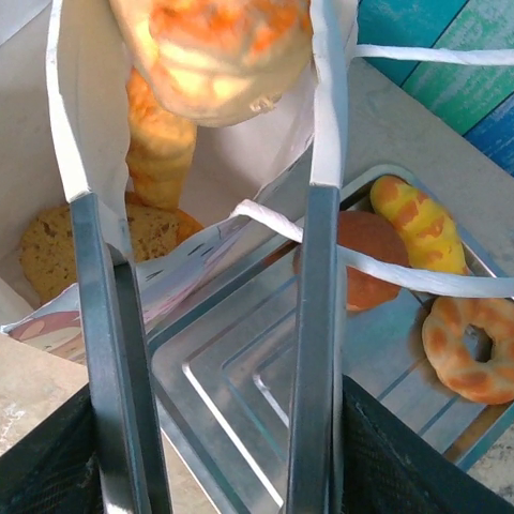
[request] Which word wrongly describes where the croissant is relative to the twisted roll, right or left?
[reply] right
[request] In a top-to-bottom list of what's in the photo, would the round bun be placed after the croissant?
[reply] yes
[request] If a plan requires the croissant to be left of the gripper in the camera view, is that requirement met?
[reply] yes
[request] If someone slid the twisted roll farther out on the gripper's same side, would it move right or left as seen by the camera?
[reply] right
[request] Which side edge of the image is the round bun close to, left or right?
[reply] right
